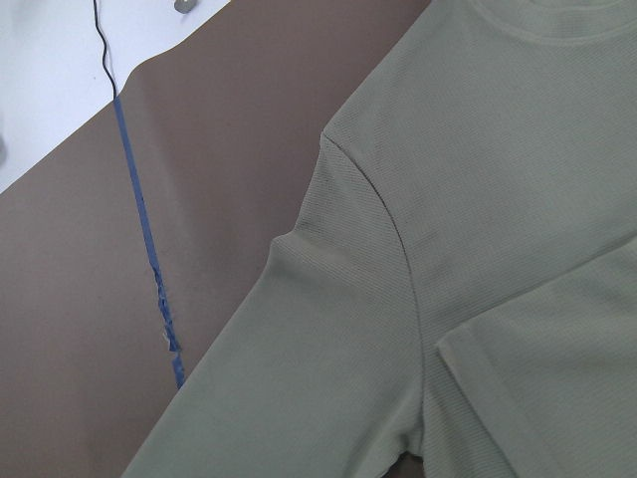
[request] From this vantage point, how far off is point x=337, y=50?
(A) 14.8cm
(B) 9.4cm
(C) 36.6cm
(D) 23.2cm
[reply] (C) 36.6cm
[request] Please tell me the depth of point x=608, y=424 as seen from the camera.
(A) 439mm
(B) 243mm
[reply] (B) 243mm
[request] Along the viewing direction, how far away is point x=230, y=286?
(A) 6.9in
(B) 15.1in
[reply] (B) 15.1in
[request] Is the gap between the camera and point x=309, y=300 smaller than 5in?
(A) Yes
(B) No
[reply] (B) No
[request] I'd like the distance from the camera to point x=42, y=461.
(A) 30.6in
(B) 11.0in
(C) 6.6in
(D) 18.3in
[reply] (D) 18.3in
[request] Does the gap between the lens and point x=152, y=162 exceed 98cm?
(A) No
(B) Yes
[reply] (A) No
